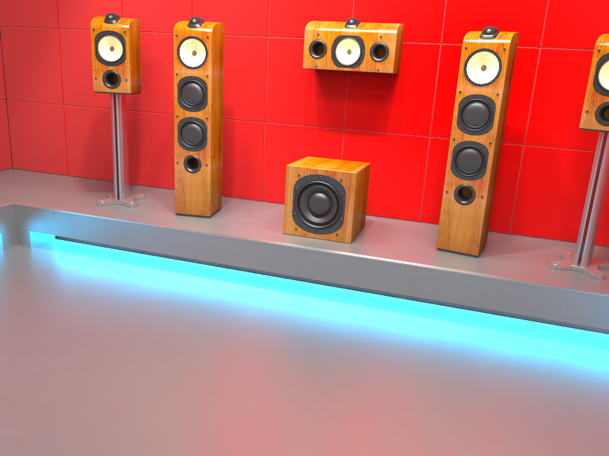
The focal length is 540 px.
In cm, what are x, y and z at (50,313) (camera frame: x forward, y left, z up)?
(232, 109, -37)

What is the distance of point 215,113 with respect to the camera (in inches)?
115

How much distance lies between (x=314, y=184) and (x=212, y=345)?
0.97 meters

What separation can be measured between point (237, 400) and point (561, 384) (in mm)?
1194

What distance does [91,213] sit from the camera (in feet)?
9.70

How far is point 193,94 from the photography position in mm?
2808

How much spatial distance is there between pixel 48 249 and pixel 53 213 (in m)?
0.24

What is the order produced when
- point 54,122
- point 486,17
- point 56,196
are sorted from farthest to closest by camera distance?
point 54,122 → point 56,196 → point 486,17

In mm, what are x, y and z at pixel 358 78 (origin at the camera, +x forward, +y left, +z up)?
(3075, -309, 855)

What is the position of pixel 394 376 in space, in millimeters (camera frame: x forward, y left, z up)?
(1981, -330, -548)

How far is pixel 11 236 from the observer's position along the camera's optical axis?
3077 millimetres

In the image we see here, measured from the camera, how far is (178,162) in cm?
292

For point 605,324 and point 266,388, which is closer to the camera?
point 266,388

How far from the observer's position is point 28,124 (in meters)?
3.86

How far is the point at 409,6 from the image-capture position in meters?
2.90

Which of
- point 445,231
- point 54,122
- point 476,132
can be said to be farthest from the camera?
point 54,122

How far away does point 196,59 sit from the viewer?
2784 mm

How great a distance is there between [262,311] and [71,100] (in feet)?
7.44

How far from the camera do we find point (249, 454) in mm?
1536

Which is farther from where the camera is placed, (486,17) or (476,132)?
(486,17)

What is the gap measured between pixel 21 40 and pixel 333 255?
2783mm

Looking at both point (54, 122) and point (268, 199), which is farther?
point (54, 122)

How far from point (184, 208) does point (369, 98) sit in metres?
1.22
